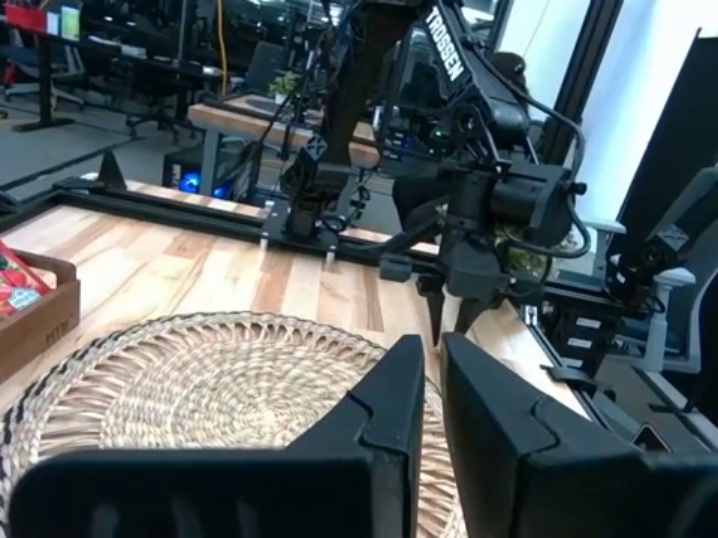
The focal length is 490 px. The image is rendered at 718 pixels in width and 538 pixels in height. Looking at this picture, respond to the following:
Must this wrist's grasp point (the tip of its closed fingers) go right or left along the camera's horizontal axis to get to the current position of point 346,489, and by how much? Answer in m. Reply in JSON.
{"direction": "left", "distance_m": 0.018}

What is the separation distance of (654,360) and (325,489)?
67.82 inches

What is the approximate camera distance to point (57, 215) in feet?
2.39

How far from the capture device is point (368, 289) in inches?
28.95

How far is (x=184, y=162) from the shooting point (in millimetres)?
2631

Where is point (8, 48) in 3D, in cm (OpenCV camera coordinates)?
(-281.5, -177.7, 407.5)

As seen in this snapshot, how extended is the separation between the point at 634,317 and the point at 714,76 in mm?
2460

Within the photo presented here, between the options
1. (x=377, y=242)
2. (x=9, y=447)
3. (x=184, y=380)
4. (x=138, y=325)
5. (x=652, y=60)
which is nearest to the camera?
(x=9, y=447)

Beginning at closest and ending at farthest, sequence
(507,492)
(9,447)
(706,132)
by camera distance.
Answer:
(507,492) → (9,447) → (706,132)

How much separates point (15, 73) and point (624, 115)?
493.1cm

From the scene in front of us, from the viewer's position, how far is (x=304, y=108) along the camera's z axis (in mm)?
2102

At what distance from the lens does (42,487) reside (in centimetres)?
3.6

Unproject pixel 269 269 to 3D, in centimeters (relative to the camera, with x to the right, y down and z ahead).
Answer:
(-12.9, 0.1, 72.2)

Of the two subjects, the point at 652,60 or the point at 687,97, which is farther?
the point at 652,60

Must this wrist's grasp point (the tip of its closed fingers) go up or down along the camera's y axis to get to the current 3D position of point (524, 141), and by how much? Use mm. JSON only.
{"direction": "up", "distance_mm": 158}

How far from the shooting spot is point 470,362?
87 millimetres

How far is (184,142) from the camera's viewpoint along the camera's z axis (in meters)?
4.52

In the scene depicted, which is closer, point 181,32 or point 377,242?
point 377,242

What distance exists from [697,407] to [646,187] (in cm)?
127.1

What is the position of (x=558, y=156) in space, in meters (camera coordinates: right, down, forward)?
(0.315, -0.178, 0.744)

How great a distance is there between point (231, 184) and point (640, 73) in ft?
9.37

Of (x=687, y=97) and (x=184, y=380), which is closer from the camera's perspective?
(x=184, y=380)

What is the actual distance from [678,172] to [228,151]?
2.37 m

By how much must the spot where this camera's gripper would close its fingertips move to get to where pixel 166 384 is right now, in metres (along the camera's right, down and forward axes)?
(-0.187, 0.082, 0.330)

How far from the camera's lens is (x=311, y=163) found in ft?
2.58

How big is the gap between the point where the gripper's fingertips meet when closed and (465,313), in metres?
0.47

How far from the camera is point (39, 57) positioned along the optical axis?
394.5 cm
